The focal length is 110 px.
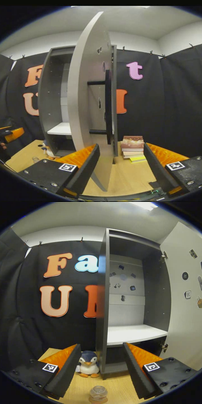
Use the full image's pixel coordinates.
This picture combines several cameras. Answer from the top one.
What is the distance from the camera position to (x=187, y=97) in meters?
0.802

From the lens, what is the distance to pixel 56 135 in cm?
70.2

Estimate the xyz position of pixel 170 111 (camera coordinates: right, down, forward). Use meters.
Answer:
(0.845, 0.132, 1.016)

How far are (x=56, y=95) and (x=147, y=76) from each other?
98.3 cm

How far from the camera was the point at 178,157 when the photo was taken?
0.203ft

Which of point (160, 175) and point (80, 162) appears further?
point (80, 162)

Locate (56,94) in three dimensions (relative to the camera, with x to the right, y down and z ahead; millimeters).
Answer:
(-355, -64, 751)

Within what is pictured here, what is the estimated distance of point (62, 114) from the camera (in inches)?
34.08

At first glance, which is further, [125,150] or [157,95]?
[157,95]

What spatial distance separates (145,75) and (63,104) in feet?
3.093

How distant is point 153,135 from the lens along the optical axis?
107.7 centimetres

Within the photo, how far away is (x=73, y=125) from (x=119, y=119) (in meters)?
0.948

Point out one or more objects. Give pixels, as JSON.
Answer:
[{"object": "door", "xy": [83, 110]}]

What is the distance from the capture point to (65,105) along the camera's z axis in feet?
2.855

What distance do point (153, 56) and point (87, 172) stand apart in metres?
1.474

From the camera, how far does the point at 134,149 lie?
0.679 meters

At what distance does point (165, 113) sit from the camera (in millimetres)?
1118

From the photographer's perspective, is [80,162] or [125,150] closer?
[80,162]
